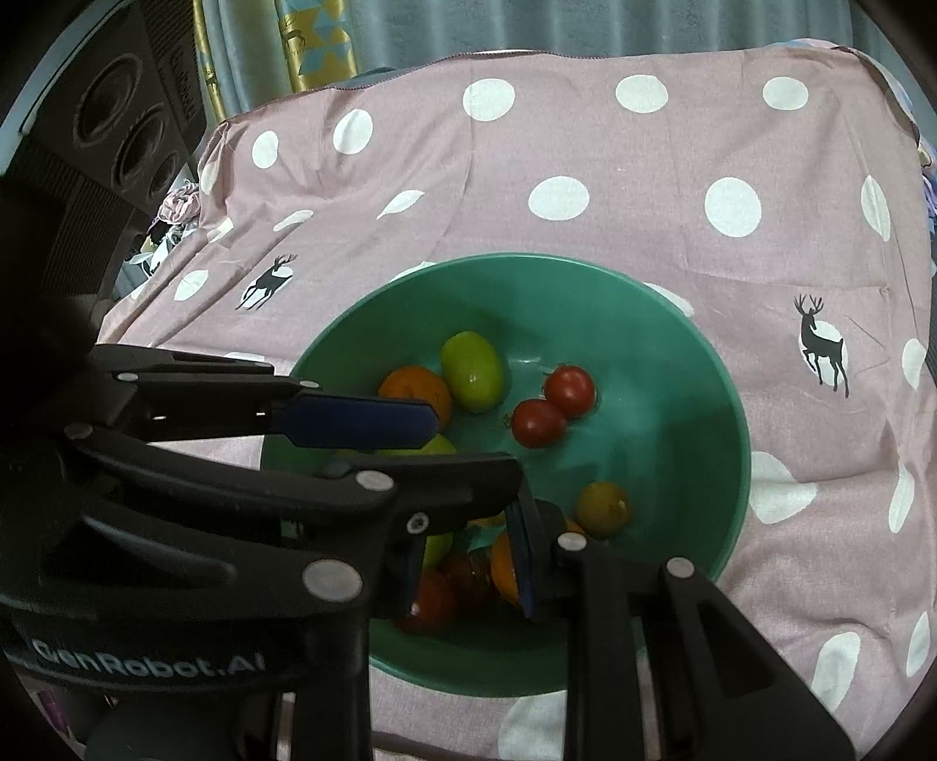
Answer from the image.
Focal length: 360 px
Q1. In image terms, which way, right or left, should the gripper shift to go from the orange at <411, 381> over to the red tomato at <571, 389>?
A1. right

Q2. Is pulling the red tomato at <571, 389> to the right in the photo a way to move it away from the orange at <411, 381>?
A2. yes

